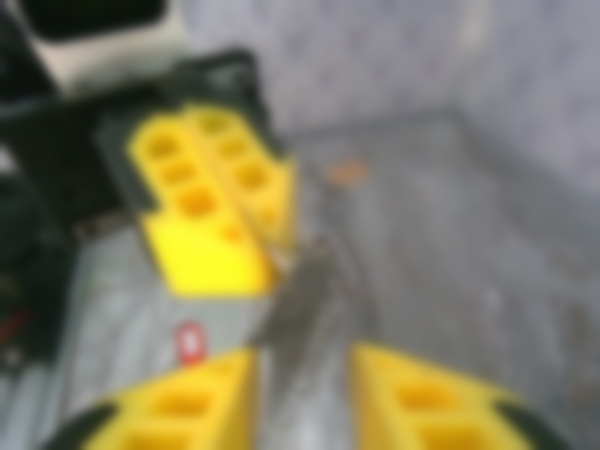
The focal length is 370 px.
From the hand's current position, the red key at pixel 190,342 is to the left.
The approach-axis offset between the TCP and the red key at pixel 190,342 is 21.9 cm.
